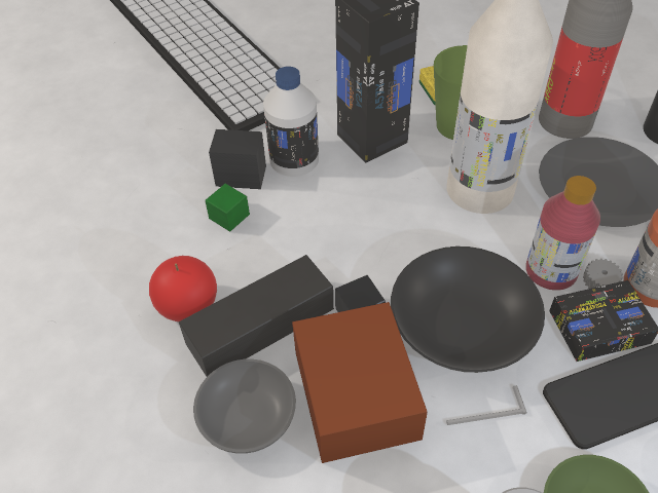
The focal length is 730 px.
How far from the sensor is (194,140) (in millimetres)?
1029

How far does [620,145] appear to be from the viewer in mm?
980

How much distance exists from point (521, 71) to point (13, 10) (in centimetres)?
91.0

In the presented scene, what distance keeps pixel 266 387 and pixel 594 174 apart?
20.49 inches

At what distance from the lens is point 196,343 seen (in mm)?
761

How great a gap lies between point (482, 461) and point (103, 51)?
856mm

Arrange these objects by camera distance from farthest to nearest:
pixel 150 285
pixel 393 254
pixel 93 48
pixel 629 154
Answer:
pixel 93 48, pixel 629 154, pixel 393 254, pixel 150 285

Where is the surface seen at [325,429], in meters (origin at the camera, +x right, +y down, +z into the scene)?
(-0.003, 0.171, 0.679)

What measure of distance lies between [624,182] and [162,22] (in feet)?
2.462

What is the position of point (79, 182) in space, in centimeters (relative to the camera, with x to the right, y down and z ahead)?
(-33.5, -8.6, 98.1)

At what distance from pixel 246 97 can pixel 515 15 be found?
449mm

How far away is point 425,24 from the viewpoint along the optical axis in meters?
1.195

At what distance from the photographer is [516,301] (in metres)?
0.821

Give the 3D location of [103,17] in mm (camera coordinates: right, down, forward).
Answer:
(-379, -384, 1225)

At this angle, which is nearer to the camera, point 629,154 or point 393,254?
point 393,254

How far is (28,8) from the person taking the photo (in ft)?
4.093

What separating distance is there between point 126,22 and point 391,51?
553 mm

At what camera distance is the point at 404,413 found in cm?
68.8

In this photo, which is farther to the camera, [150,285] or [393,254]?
[393,254]

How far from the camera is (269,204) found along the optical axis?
947 millimetres

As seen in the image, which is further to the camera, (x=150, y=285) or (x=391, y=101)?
(x=391, y=101)

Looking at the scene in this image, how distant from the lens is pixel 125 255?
0.899 meters

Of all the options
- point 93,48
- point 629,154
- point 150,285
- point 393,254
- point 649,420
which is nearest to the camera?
point 649,420
